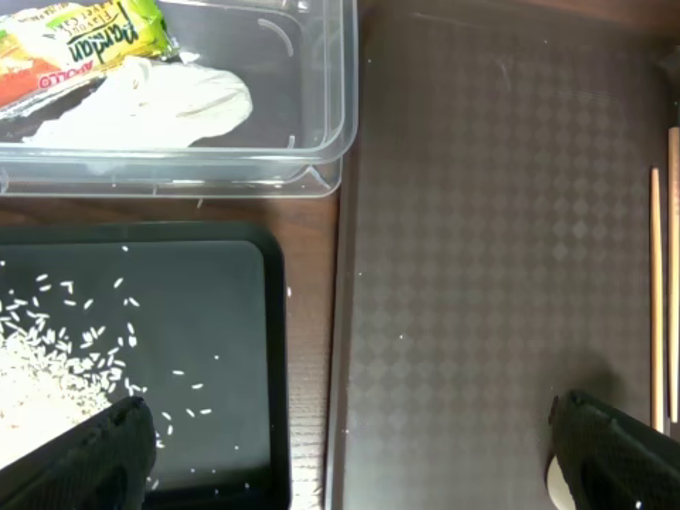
What distance is the snack wrapper from the robot's fingertips in centimeters? 28.8
